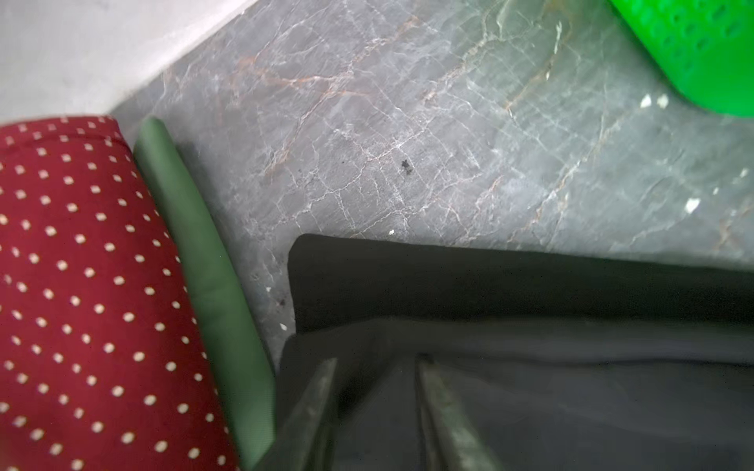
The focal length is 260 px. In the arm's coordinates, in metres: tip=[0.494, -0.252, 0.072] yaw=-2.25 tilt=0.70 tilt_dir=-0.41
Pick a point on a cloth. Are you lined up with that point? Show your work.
Cloth: pixel (108, 399)
Spot straight below the gripper: (397, 342)
Gap right in the image ~ -0.106 m
Gap up in the image ~ -0.011 m
Image right, in the arm's axes = (cos(yaw), sin(yaw)) = (cos(-2.25), sin(-2.25)) = (-0.628, -0.778)
Image up, in the arm's axes = (-sin(yaw), cos(yaw)) = (0.778, -0.628)
Move = gap right * image right + gap up * image up = -0.106 * (-0.628, -0.778) + (-0.011) * (0.778, -0.628) = (0.058, 0.089) m
Goal = tip + move = (0.494, -0.252) + (0.058, 0.089) = (0.552, -0.163) m
Distance to move = sqrt(0.058**2 + 0.089**2) = 0.106 m
Lined up (within 0.02 m)? 0.106 >= 0.02, so no
